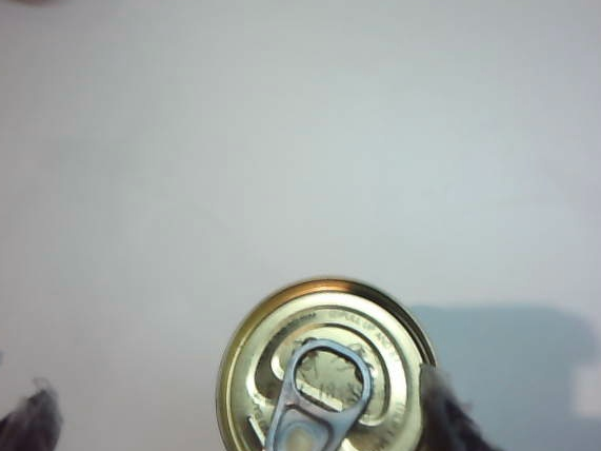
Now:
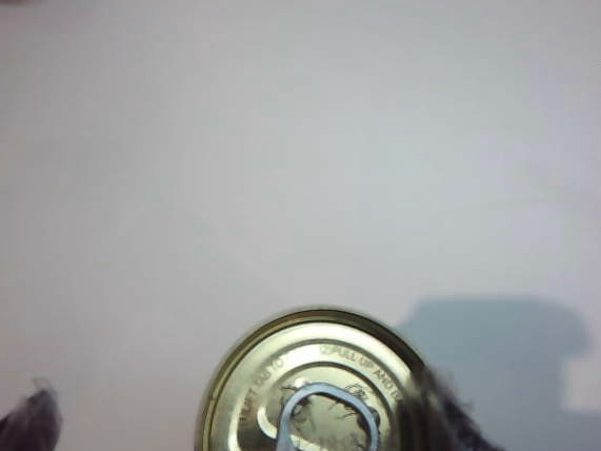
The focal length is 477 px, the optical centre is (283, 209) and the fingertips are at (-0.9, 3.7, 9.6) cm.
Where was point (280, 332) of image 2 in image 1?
[297, 299]
